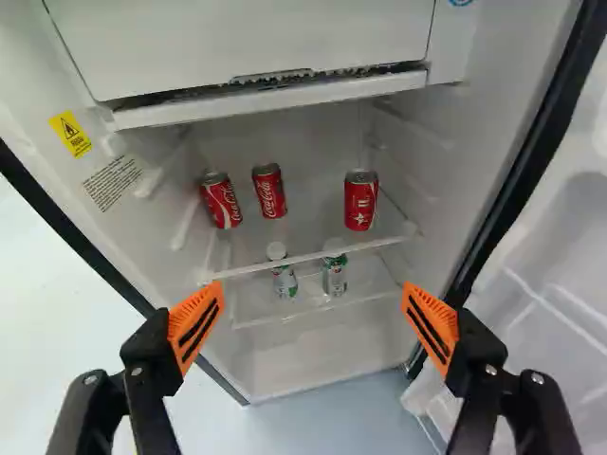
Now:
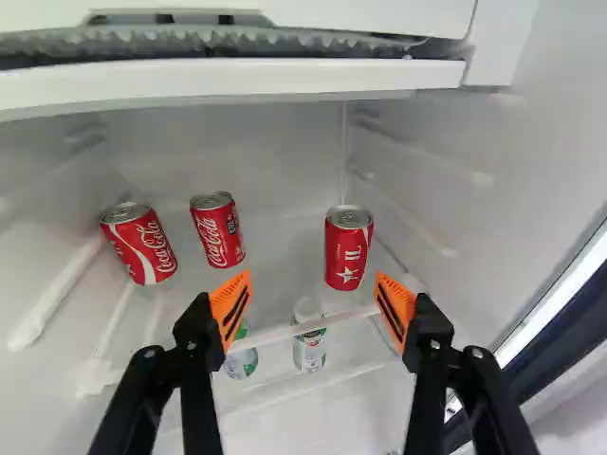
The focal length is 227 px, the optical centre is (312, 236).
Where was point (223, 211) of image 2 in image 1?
[274, 176]
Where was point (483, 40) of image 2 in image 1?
[436, 57]
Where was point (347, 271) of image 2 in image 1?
[360, 215]
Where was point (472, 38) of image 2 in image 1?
[428, 58]
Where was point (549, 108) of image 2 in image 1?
[480, 96]
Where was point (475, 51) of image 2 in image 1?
[432, 64]
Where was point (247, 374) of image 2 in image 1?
[290, 296]
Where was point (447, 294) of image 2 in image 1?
[432, 229]
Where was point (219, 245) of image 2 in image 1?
[271, 201]
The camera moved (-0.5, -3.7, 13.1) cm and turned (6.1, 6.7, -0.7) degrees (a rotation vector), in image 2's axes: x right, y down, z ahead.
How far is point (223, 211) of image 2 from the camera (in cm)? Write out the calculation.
In image 1: (274, 176)
Lens distortion: small
Without the rotation = (274, 176) rotated by (-6.1, -6.7, 0.7) degrees = (248, 199)
Disparity in x = 248 − 223 = 25 px
Pixels from centre = 248 − 312 = -64 px
Depth = (focal length × move right − pixels from centre × move ahead) / disparity = (227 × (-0.5) − (-64) × 13.1) / 25 = (-113.5 − (-838.4)) / 25 = 724.9 / 25 = 29.0 cm
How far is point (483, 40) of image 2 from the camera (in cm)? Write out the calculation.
In image 1: (436, 57)
Lens distortion: too large to triangulate
Depth ≈ 14.3 cm
